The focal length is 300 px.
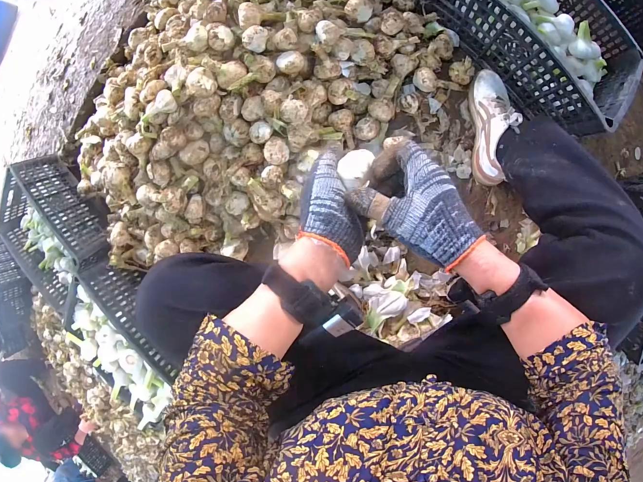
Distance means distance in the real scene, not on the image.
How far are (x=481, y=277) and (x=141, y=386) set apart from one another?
0.805 meters

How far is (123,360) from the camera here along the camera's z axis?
1.848 feet

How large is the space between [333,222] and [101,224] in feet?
2.700

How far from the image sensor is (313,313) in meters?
0.269

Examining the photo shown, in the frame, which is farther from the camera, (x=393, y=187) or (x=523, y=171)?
(x=523, y=171)

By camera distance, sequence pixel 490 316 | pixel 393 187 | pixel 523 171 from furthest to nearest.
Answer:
pixel 523 171 > pixel 393 187 > pixel 490 316

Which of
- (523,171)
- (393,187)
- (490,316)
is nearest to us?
(490,316)

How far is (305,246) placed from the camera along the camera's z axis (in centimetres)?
26.5

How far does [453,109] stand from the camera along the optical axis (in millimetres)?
547

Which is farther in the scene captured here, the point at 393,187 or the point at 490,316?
the point at 393,187

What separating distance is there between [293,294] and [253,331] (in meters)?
0.050

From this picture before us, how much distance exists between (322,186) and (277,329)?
136 mm

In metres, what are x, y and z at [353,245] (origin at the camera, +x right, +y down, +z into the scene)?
(0.030, 0.004, 0.278)

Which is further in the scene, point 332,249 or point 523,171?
point 523,171

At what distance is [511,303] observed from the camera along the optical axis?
0.219m

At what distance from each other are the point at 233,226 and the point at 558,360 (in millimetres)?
622

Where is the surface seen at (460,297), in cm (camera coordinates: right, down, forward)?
(15.0, 6.0, 29.2)

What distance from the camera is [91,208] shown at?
0.716 metres

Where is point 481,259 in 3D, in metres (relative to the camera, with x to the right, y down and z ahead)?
(0.136, 0.016, 0.225)

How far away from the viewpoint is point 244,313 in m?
0.265

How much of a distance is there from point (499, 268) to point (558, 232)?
0.148 meters

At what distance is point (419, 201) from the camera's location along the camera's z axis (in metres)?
0.243

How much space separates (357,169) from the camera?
0.935ft
